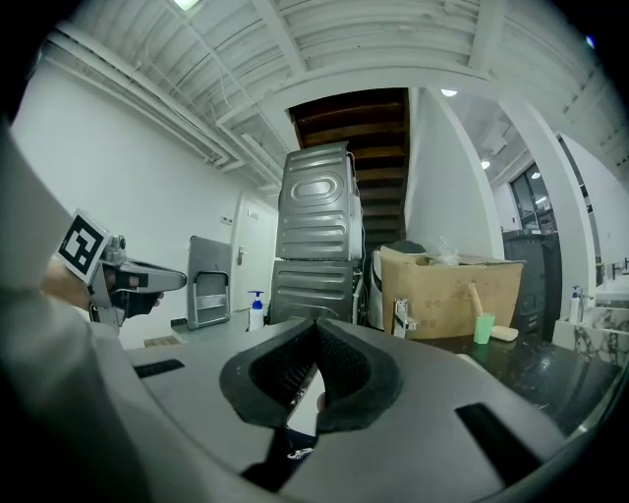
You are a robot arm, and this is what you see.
Is the spot at pixel <262, 186> or is the spot at pixel <358, 255> the farther one from the camera?
Answer:
Of the spot at pixel <262, 186> and the spot at pixel <358, 255>, the more remote from the camera is the spot at pixel <262, 186>.
how far is the spot at pixel <358, 255> from the spot at pixel <413, 325> in real life
Give it in centimeters.
Answer:
The 3D distance between the spot at pixel <413, 325> and the spot at pixel <358, 255> comes to 55.3 centimeters.
Distance of the spot at pixel <266, 221> relative to the spot at pixel <279, 240> in centimeters?
Answer:
Going straight from the spot at pixel <279, 240> to the spot at pixel <266, 221> covers 238.7 centimeters.
How much extra depth does the spot at pixel <266, 221> have over the spot at pixel <413, 325> in centimeters?
Answer:
The distance from the camera to the spot at pixel <266, 221> exceeds that to the spot at pixel <413, 325> by 281.1 centimeters.
